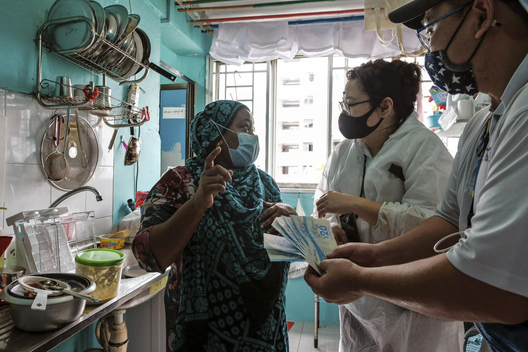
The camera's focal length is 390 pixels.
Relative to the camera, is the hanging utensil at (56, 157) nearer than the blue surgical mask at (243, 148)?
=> no
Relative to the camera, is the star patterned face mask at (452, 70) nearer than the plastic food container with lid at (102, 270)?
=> yes
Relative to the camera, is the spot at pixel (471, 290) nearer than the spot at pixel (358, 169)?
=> yes
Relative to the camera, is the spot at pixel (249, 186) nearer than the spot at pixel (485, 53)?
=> no
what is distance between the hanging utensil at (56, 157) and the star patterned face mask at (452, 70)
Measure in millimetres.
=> 1419 mm
